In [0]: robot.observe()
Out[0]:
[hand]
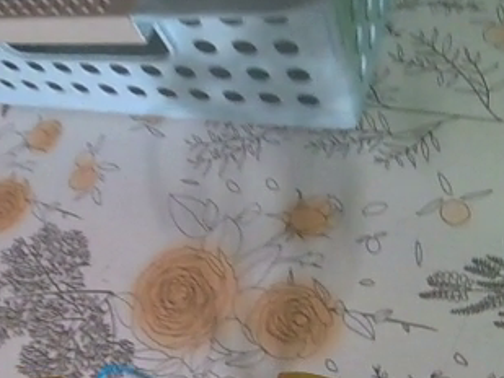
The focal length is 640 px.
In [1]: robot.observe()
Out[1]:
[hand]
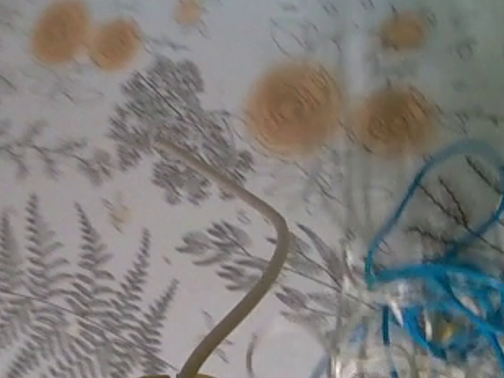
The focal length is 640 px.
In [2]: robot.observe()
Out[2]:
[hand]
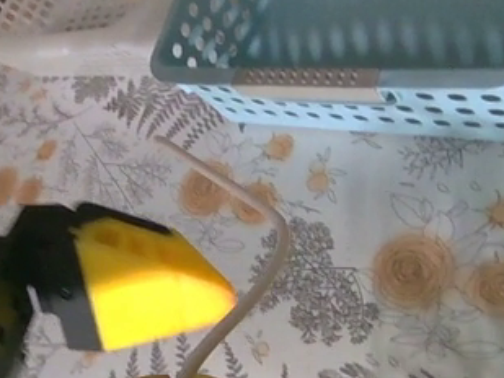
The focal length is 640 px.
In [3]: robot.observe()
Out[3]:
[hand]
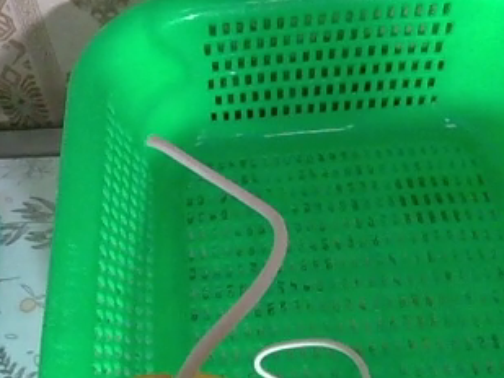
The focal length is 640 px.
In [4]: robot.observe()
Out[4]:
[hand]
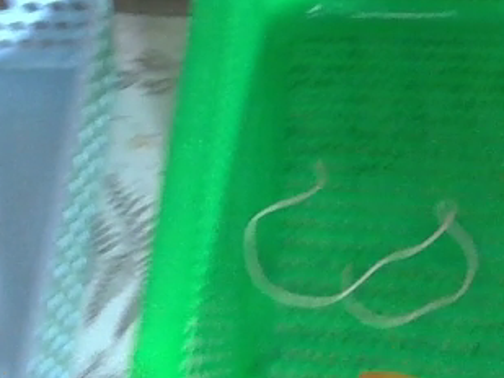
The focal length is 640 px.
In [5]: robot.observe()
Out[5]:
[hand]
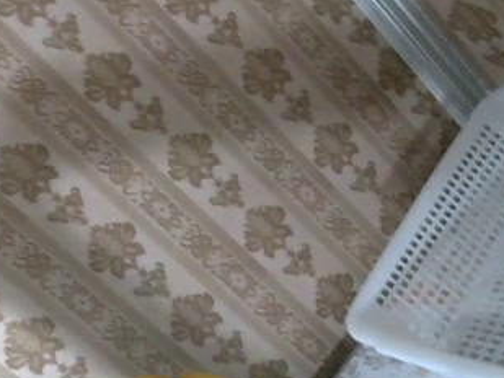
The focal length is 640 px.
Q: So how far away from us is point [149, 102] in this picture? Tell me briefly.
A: The camera sees point [149, 102] at a depth of 732 millimeters.
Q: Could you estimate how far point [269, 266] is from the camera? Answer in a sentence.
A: As far as I can tell, point [269, 266] is 815 millimeters from the camera.
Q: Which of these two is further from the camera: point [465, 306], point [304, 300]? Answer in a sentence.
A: When point [465, 306] and point [304, 300] are compared by camera distance, the farther is point [304, 300].
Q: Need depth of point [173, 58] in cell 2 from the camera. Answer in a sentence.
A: Point [173, 58] in cell 2 lies at roughly 383 millimeters from the camera.
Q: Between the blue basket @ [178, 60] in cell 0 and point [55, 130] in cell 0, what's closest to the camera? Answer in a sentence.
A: Comparing the blue basket @ [178, 60] in cell 0 and point [55, 130] in cell 0, the smaller distance from the camera belongs to the blue basket @ [178, 60] in cell 0.
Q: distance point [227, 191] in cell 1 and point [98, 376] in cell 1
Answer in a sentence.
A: The estimated distance from point [98, 376] in cell 1 to point [227, 191] in cell 1 is 100 millimeters.
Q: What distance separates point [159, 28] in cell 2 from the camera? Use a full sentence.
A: The camera's distance to point [159, 28] in cell 2 comes out to 381 millimeters.
